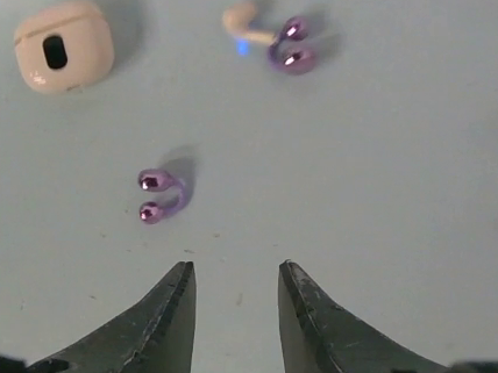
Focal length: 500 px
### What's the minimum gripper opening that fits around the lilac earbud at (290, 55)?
1.9 centimetres.

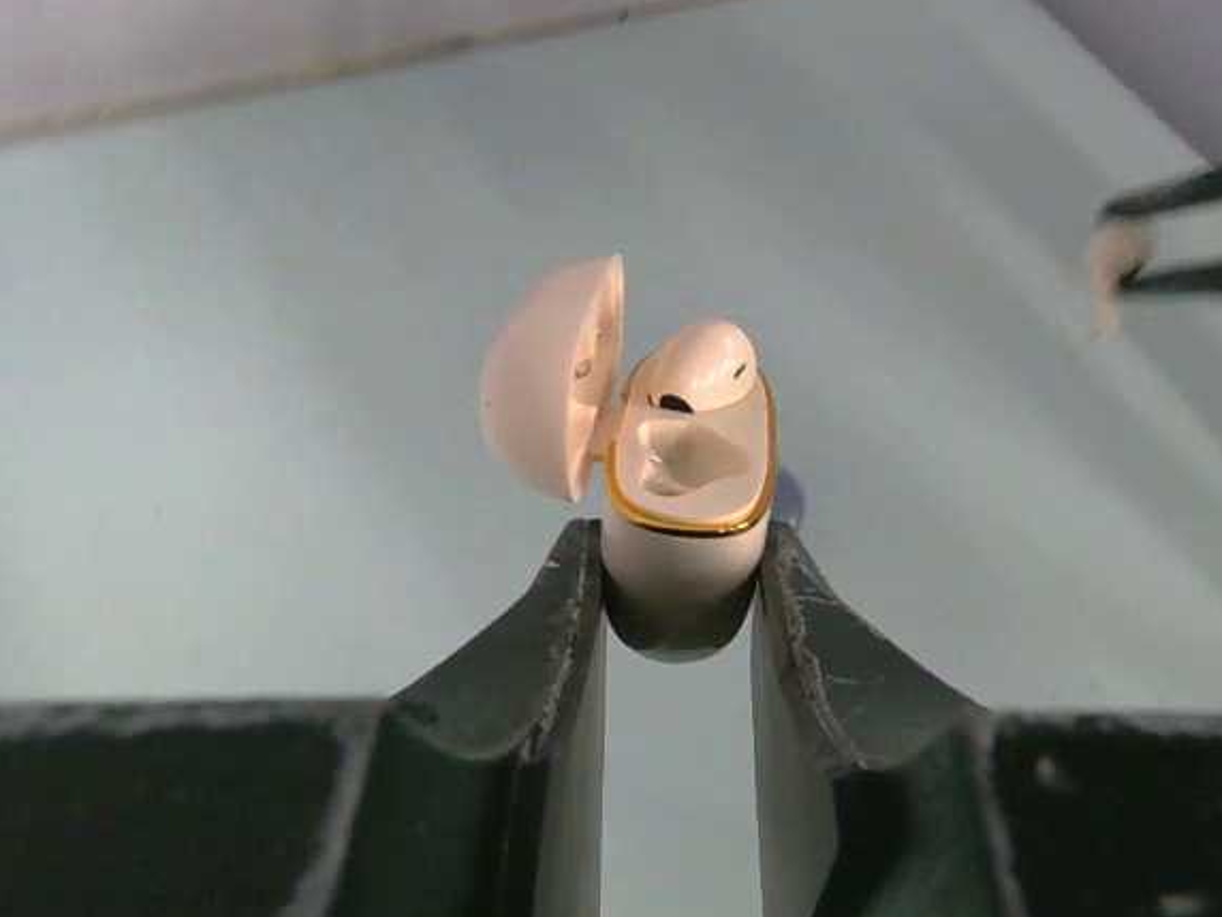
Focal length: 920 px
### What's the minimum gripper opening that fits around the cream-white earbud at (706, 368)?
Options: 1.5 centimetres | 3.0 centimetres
1.5 centimetres

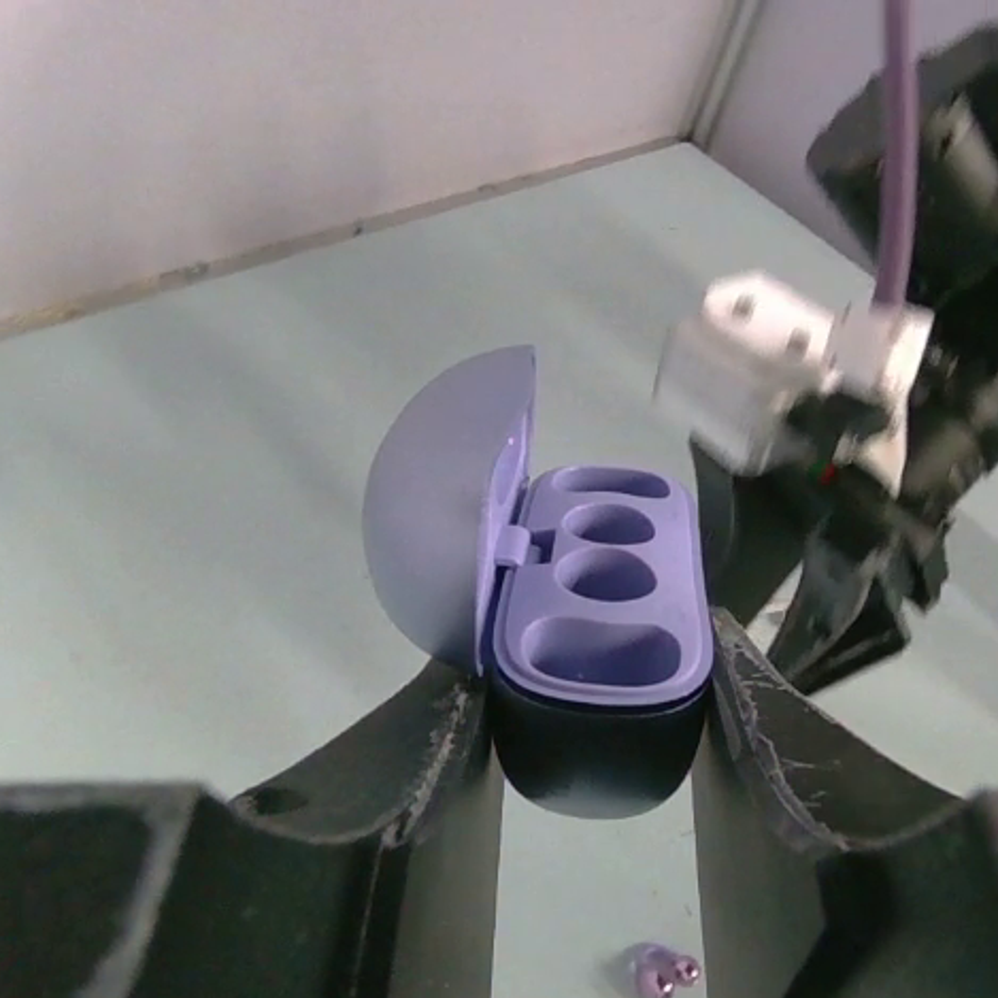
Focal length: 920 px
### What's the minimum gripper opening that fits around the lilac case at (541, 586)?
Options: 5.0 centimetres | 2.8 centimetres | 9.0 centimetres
5.0 centimetres

